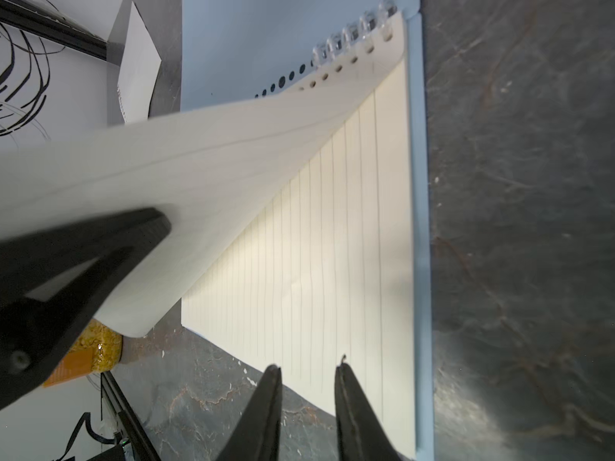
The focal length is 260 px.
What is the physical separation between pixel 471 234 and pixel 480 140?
3.3 centimetres

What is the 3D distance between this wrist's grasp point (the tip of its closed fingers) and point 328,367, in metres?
0.058

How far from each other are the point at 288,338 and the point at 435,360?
93mm

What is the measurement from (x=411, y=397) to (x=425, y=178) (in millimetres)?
91

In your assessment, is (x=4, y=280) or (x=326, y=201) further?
(x=326, y=201)

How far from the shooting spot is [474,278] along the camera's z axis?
0.100m

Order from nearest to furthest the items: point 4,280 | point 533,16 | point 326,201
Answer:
1. point 4,280
2. point 533,16
3. point 326,201

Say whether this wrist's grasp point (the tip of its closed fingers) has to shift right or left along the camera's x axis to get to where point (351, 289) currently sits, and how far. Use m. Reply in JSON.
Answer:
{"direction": "right", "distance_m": 0.023}

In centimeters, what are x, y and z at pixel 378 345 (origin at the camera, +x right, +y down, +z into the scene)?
(3.5, 5.3, 12.7)

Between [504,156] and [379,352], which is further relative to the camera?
[379,352]

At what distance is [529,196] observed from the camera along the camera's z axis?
8.8cm

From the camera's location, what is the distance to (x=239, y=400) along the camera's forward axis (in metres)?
0.214

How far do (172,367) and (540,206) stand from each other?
0.372m

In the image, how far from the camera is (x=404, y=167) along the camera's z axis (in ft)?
0.384

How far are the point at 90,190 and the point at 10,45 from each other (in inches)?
31.72

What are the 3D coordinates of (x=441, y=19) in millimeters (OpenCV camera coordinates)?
(56, -82, 107)

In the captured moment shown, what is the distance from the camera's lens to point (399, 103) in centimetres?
11.9

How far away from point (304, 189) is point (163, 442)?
386 mm

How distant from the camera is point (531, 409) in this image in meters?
0.088

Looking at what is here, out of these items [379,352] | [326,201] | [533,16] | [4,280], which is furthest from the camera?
[326,201]

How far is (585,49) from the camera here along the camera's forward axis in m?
0.079

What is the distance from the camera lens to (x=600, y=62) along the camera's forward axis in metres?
0.077

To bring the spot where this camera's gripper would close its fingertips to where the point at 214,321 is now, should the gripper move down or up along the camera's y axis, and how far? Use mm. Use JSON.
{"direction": "down", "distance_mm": 29}

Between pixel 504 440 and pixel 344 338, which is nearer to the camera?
pixel 504 440

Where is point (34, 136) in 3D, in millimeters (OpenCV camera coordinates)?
(-597, -192, 561)

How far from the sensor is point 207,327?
0.823 feet

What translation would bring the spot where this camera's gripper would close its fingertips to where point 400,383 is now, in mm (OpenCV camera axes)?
(42, 16, 23)
